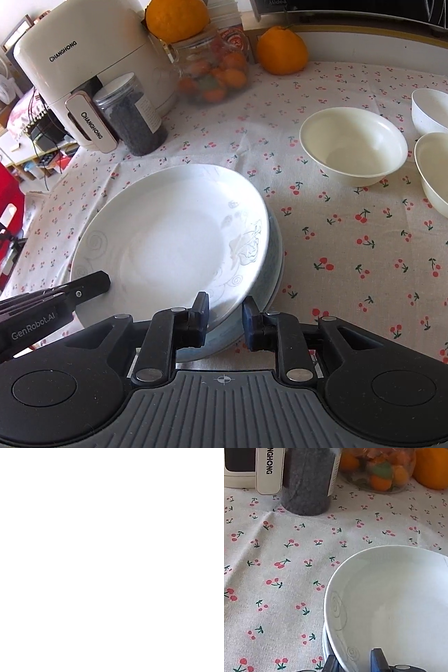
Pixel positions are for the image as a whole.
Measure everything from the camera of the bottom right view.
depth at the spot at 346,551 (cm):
27.6
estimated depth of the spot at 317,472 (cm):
27.7
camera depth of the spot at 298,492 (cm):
29.3
